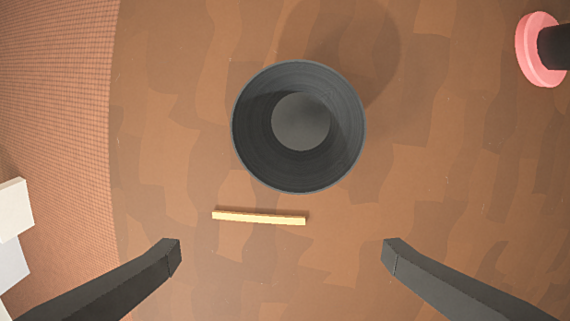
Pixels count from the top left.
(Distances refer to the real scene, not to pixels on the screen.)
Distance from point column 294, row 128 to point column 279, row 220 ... 10.3 cm
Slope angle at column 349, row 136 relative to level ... 61°
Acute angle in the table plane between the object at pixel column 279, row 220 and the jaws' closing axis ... 1°
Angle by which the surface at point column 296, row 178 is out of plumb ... 27°
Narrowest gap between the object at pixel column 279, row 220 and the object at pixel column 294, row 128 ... 6.0 cm
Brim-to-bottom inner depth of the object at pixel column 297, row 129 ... 4.8 cm
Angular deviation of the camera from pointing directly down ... 17°
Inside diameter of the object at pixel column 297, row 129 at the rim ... 11.1 cm
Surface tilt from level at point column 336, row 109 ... 56°
